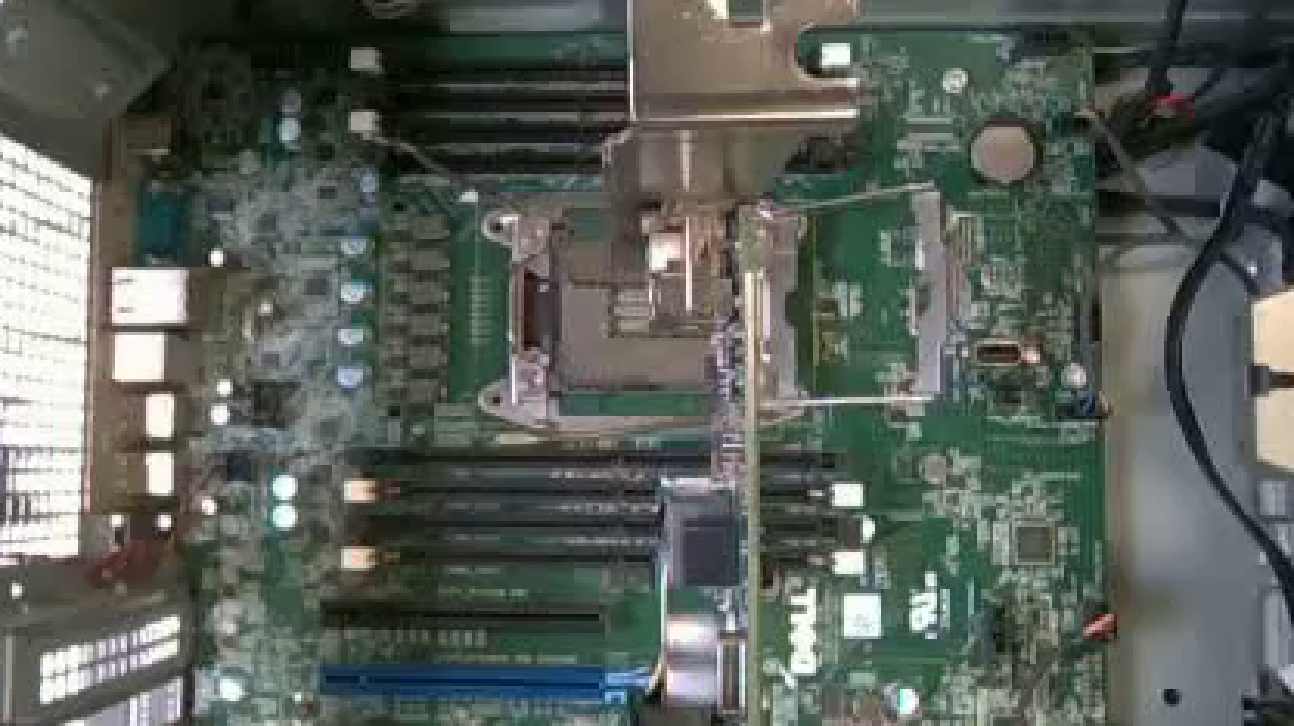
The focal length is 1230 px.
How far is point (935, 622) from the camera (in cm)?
36.9
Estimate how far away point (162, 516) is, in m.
0.382
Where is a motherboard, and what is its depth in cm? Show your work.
Pixel: (445, 497)
Edge pixels: (144, 518), (1099, 489)
Apparent span = √((1099 - 144)² + (518 - 489)²) = 955 px
True span ≈ 29.4 cm
Distance from the camera = focal length · true span / apparent span = 1230 · 29.4 / 955 = 37.9 cm
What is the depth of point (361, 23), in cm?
38.6
